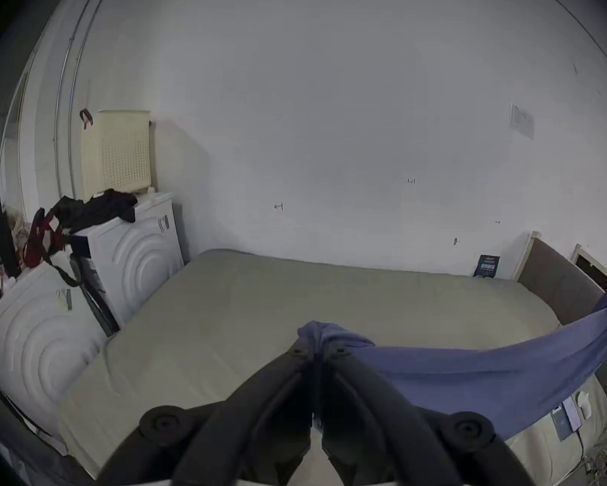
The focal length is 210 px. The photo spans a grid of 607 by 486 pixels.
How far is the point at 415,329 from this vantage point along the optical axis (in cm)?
66.0

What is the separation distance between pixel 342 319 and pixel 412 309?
30.2 cm

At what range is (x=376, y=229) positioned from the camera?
1.037 metres

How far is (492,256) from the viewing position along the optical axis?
0.966 metres

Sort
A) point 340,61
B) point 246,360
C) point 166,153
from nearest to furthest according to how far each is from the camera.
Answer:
point 246,360 → point 340,61 → point 166,153

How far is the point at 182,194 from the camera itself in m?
1.137

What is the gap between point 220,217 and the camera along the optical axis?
1.156 meters

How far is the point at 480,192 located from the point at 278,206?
1.079 meters

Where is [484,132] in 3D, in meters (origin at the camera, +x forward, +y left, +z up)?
(0.725, -0.899, 0.574)

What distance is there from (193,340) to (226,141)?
2.998ft

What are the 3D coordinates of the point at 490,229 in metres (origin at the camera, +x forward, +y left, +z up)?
(0.910, -1.065, 0.091)

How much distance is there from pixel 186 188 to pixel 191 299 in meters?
0.683

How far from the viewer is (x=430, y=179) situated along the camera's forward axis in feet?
2.920

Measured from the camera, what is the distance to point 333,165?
0.952 m

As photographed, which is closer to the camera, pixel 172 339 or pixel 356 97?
pixel 172 339

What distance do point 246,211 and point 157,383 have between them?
0.893 meters

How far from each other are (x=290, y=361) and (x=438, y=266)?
1.240 metres

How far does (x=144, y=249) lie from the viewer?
0.848 m

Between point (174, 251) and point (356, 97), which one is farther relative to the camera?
point (174, 251)

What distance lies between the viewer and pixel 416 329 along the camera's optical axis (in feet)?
2.165

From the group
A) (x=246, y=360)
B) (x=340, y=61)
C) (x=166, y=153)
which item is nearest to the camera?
(x=246, y=360)

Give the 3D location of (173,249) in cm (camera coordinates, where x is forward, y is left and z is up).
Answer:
(107.4, 73.5, -3.1)
